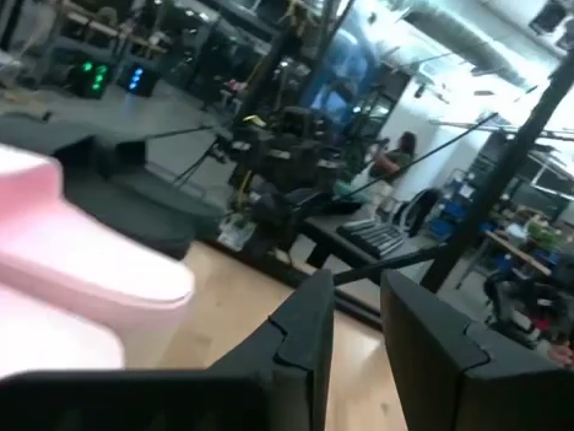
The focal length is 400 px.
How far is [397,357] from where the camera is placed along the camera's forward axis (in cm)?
8.7

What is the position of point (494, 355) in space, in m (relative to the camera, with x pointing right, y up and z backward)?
(0.033, -0.022, -0.059)

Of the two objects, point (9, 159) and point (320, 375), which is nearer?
point (320, 375)

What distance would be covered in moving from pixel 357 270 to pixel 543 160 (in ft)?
17.266

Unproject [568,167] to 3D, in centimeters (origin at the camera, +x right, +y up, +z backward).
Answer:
(366.0, 62.5, -481.2)

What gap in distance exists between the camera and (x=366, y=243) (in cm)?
117.7

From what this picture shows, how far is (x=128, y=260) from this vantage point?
0.286 meters

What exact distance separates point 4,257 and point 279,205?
624 mm

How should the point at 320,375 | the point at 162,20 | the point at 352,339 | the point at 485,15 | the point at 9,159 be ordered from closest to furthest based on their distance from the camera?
the point at 320,375
the point at 9,159
the point at 352,339
the point at 485,15
the point at 162,20

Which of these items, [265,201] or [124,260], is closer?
[124,260]

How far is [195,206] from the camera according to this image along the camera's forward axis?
0.445 m

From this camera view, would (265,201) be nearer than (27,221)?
No

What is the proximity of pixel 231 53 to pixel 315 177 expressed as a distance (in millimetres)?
4457

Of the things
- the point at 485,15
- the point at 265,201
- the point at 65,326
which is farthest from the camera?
the point at 485,15

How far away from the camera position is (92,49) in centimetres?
459.9

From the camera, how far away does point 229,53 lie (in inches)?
184.72

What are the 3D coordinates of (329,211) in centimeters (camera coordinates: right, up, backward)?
(14.8, 1.2, -136.1)

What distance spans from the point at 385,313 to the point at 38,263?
0.221 metres

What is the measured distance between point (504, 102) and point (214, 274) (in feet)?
15.833

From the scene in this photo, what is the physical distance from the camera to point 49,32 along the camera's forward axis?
4.358m

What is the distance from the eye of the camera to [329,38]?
1252 mm

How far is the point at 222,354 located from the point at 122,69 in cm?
495.9

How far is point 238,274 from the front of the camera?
761mm
